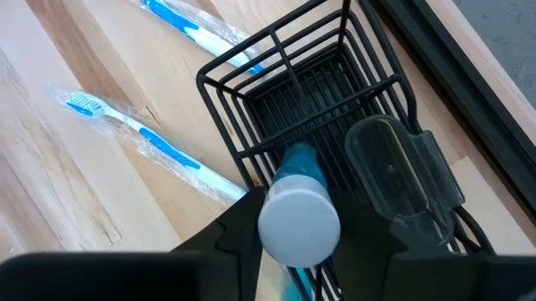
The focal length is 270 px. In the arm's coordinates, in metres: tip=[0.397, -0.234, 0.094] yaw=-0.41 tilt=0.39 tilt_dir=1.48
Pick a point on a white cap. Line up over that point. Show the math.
White cap: at (298, 212)
Going straight down, the gripper lands at: (294, 197)
Offset right in the picture ≈ 0.002 m
Offset up in the picture ≈ 0.002 m
Picture right, in the arm's axes = (cos(yaw), sin(yaw)) = (cos(-0.41), sin(-0.41)) = (0.917, -0.399)
Picture up, in the arm's axes = (-sin(yaw), cos(yaw)) = (0.399, 0.917)
Move = offset right × picture right + offset up × picture up = 0.002 × (0.917, -0.399) + 0.002 × (0.399, 0.917) = (0.003, 0.001) m
Goal = tip + move = (0.397, -0.234) + (0.003, 0.001) = (0.400, -0.233) m
Length of the move = √(0.003² + 0.001²) = 0.003 m
Lined up before the move (within 0.02 m)? 0.003 < 0.02, so yes
